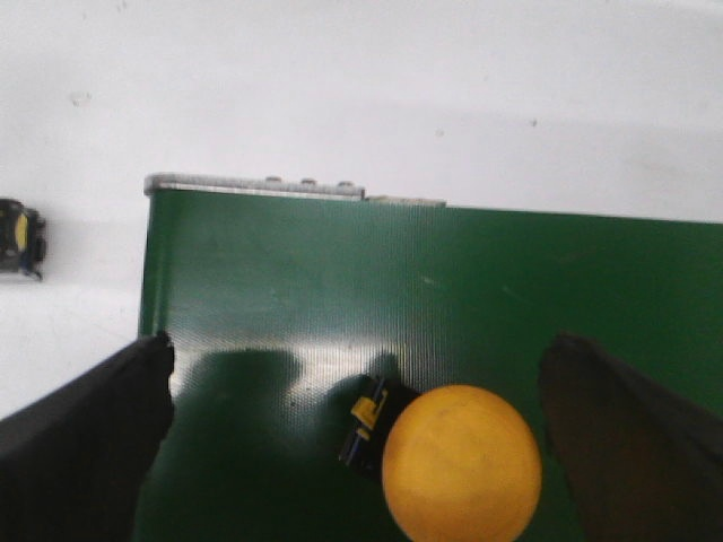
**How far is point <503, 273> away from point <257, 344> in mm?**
97 millimetres.

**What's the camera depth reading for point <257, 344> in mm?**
195 millimetres.

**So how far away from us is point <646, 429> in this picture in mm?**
77 millimetres.

